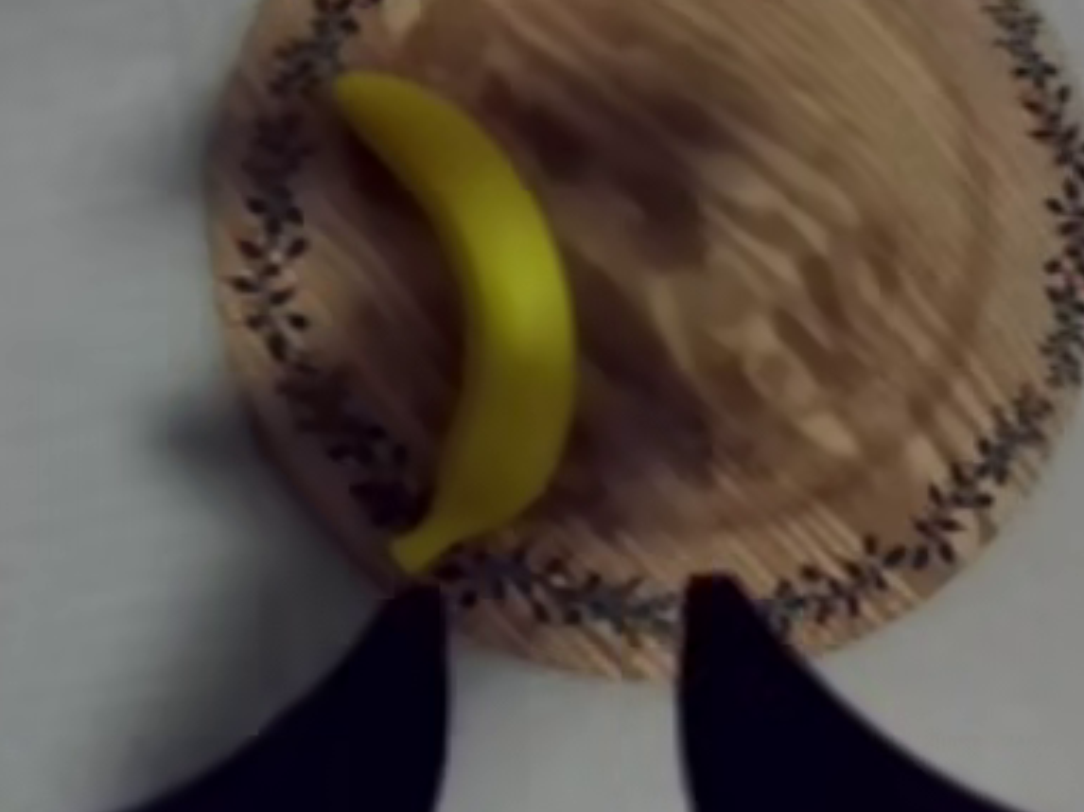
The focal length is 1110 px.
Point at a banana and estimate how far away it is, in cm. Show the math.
Position in the image: (486, 350)
Opposite edges: (442, 98), (493, 529)
Span in the image = sqrt((493 - 442)^2 + (529 - 98)^2) = 434 px
Actual span ≈ 12.5 cm
Distance = focal length * actual span / span in the image = 1110 * 12.5 / 434 = 32.0 cm
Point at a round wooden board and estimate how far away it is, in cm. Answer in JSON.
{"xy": [844, 200], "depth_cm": 35.8}
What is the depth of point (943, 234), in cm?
36.3
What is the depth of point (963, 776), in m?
0.367
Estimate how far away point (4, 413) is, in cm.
30.8
